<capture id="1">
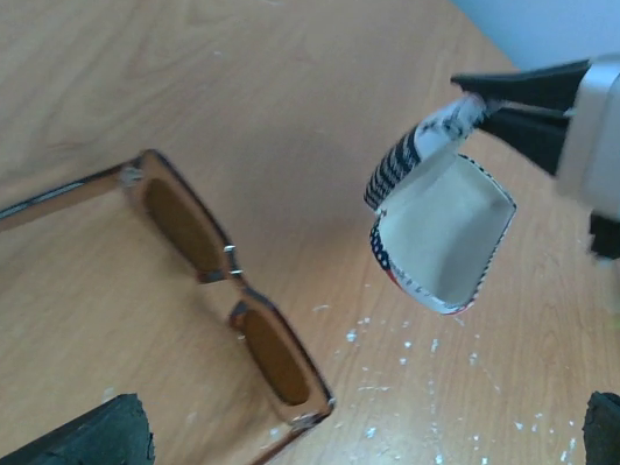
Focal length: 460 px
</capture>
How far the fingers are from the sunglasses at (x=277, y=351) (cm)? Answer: ~12.2 centimeters
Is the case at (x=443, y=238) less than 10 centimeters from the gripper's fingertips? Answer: nope
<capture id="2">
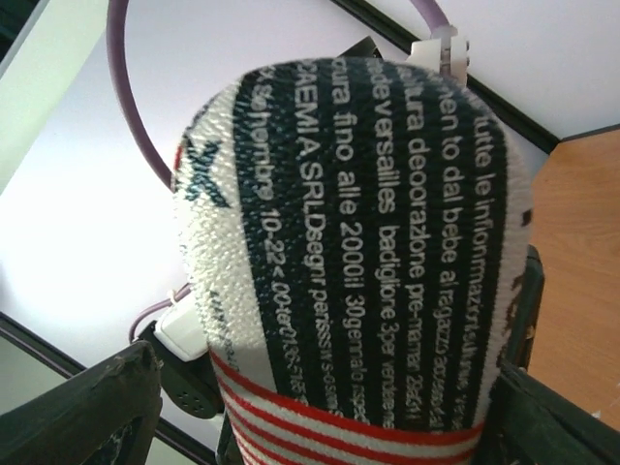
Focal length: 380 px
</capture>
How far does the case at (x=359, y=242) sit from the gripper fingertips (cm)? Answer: ~5.0 centimeters
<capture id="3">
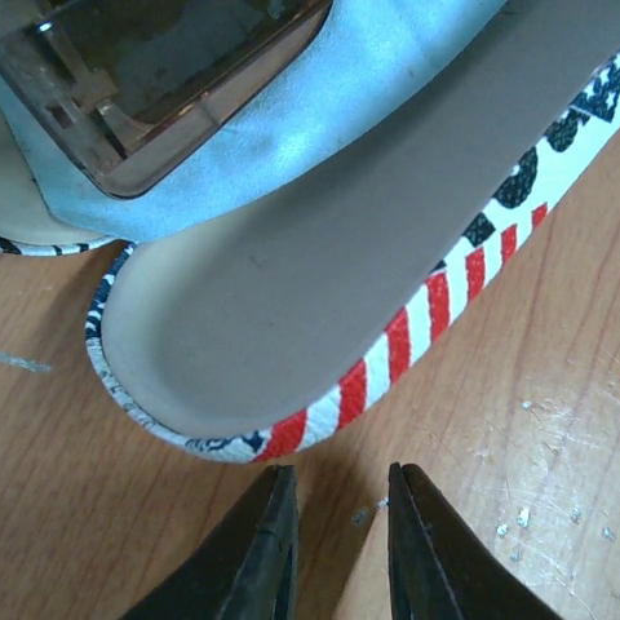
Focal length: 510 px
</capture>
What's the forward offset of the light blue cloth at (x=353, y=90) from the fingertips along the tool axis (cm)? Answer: ~4.0 centimeters
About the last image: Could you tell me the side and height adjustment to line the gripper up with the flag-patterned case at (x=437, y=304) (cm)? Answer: 1.2 centimeters right; 4.5 centimeters up
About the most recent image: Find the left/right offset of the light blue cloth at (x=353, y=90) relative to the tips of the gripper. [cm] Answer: 0.2 centimeters right
